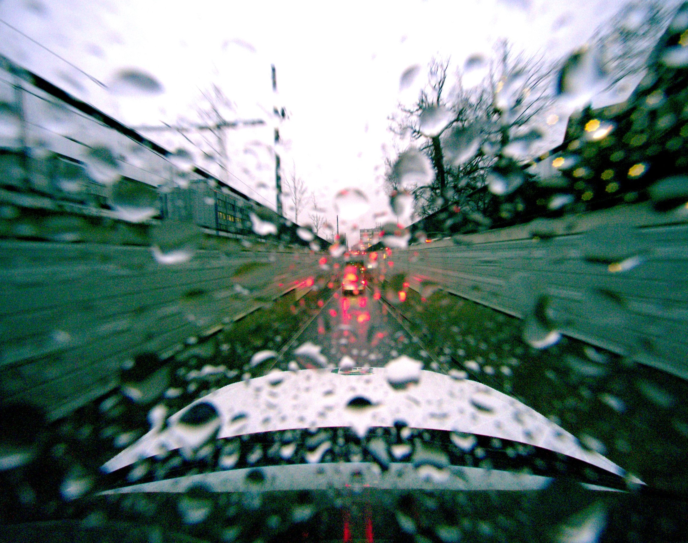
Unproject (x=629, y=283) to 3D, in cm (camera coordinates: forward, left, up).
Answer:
(250, -273, -13)

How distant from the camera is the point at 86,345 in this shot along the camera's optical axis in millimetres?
2051

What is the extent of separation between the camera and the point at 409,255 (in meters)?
12.3

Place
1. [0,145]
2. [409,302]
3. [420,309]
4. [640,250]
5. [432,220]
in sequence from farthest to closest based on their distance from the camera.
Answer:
[409,302], [420,309], [432,220], [640,250], [0,145]

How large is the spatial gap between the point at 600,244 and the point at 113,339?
4.91m

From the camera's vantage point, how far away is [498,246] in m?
4.78

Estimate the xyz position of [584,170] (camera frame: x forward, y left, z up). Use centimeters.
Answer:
(318, -291, 122)

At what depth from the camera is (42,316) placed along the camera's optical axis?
1777mm

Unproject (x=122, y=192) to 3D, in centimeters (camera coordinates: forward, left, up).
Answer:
(268, 236, 79)

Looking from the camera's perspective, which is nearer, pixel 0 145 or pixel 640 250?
pixel 0 145

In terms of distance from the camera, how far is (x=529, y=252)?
12.8 ft

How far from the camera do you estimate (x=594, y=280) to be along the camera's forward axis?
289cm

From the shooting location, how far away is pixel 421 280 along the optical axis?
1009cm

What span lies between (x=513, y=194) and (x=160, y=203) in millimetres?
5484

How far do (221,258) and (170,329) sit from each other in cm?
148

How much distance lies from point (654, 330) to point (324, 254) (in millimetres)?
17483

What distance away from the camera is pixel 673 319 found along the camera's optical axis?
2.19 m

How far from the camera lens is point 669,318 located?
219cm

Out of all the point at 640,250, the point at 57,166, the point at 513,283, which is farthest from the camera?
the point at 513,283

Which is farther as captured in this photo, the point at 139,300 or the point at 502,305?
the point at 502,305

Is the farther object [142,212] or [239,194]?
[239,194]

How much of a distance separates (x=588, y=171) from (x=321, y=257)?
14.9 m

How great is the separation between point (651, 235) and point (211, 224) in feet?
17.5
